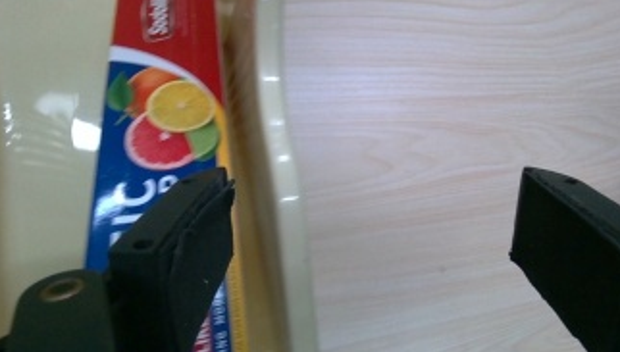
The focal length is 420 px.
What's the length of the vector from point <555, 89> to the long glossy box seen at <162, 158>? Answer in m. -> 0.349
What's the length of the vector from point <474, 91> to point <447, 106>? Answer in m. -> 0.030
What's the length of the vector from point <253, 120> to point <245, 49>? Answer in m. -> 0.031
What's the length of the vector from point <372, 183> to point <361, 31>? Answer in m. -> 0.118
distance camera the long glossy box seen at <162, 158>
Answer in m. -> 0.174
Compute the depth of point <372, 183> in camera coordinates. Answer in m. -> 0.320
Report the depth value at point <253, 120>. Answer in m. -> 0.172
